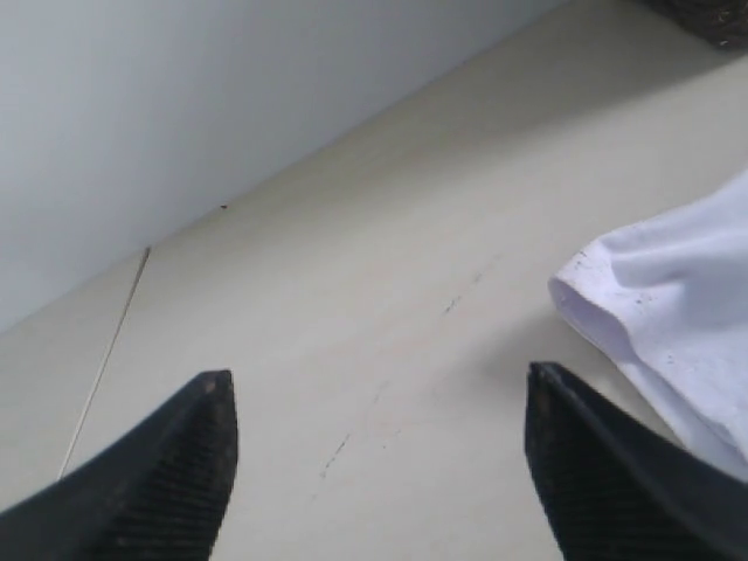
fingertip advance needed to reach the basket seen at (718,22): 34.5cm
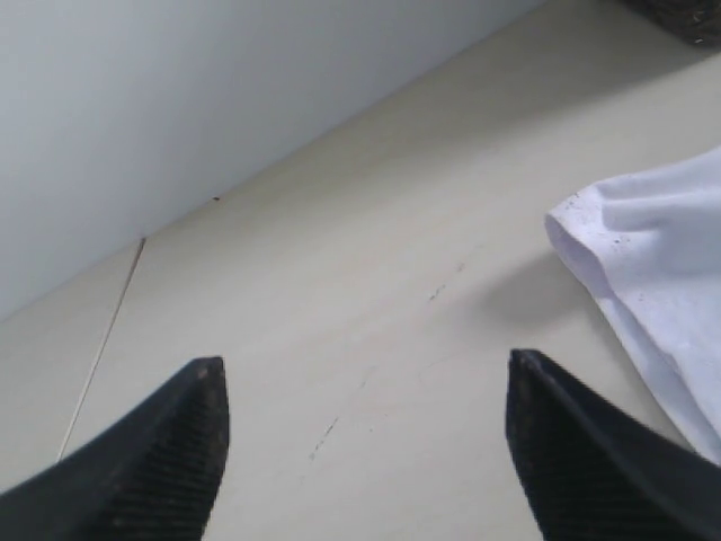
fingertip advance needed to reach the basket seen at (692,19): 34.6cm
